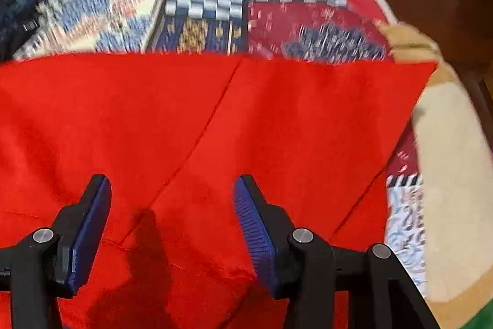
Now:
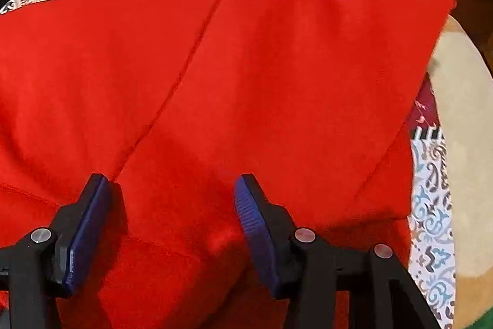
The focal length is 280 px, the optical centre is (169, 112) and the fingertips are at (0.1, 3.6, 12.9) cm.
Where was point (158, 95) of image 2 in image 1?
[184, 149]
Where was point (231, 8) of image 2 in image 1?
[246, 73]
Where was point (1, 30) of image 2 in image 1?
[36, 76]
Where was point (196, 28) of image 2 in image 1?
[216, 93]
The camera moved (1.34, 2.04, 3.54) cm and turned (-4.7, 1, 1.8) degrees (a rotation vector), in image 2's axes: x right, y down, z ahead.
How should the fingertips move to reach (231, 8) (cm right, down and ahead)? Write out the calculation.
In image 1: (246, 73)
Lens distortion: too large to triangulate
Depth ≈ 14.4 cm
Right of the camera ≈ 3.4 cm
Down from the camera ≈ -5.7 cm
Offset = (right, down, depth) - fingertips = (3.4, -5.7, 14.4) - (0.1, 3.6, 12.9) = (3.3, -9.3, 1.5) cm
If I closed now, would that point be between the fingertips? no
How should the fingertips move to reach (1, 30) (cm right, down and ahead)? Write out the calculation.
In image 1: (36, 76)
Lens distortion: too large to triangulate
Depth ≈ 20.6 cm
Right of the camera ≈ -14.7 cm
Down from the camera ≈ -7.2 cm
Offset = (right, down, depth) - fingertips = (-14.7, -7.2, 20.6) - (0.1, 3.6, 12.9) = (-14.8, -10.8, 7.7) cm
If I closed now, would that point be between the fingertips? no
